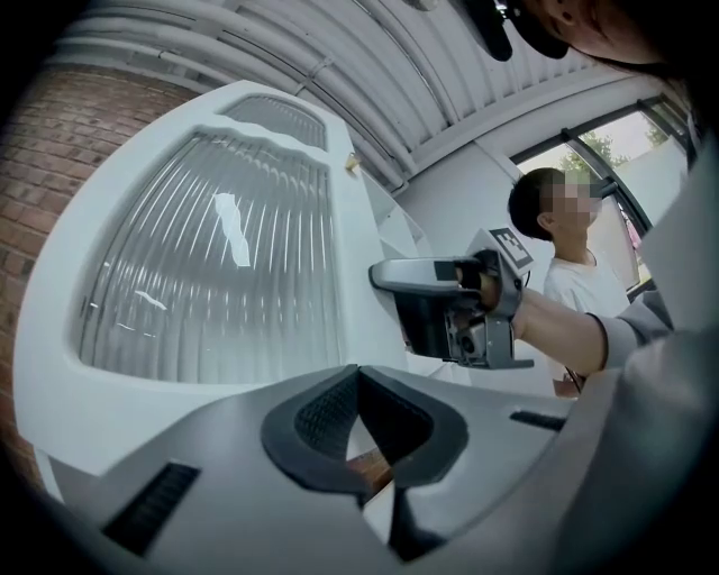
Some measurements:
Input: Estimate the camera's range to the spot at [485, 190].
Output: approximately 98.0 cm
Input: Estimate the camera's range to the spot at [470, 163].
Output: approximately 108.0 cm
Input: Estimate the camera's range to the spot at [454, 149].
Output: approximately 114.8 cm
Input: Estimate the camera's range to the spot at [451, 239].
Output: approximately 111.6 cm
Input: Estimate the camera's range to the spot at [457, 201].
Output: approximately 112.1 cm
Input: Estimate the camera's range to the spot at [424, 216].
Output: approximately 130.3 cm
